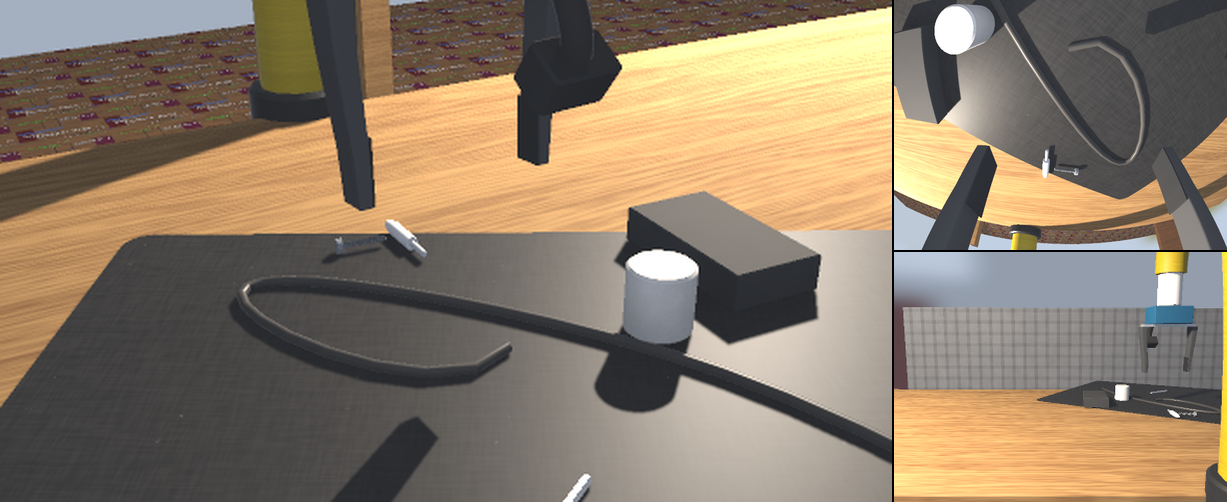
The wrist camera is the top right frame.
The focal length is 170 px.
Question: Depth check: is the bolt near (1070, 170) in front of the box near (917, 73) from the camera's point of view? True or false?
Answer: false

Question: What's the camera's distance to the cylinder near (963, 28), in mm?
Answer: 82 mm

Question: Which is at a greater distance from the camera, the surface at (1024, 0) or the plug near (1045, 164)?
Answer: the plug near (1045, 164)

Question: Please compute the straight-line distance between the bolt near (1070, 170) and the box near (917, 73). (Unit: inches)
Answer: 8.3 in

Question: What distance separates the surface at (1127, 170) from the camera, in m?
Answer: 0.224 m

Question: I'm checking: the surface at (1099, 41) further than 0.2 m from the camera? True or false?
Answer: false

